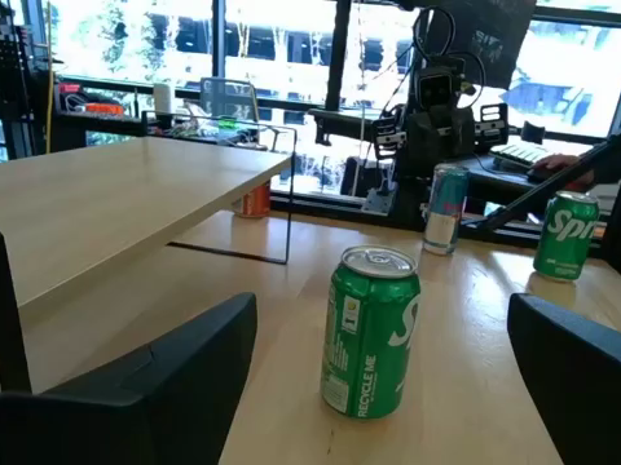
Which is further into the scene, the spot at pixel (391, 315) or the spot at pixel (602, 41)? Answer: the spot at pixel (602, 41)
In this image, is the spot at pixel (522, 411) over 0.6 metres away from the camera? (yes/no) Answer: no
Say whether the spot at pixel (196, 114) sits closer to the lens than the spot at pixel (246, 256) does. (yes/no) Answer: no
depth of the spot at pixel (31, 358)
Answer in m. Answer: 0.363 metres
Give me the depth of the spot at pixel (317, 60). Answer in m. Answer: 3.366 metres
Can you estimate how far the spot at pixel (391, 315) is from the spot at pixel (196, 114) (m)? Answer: 2.235 metres
